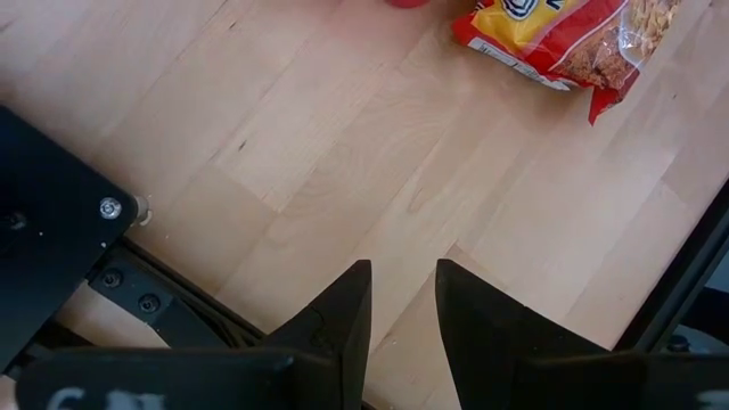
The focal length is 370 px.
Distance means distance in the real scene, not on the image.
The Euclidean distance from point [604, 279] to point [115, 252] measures 29.1 centimeters.
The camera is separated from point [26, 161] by 16.2 centimeters.
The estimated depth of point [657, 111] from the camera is 25.1 centimeters.
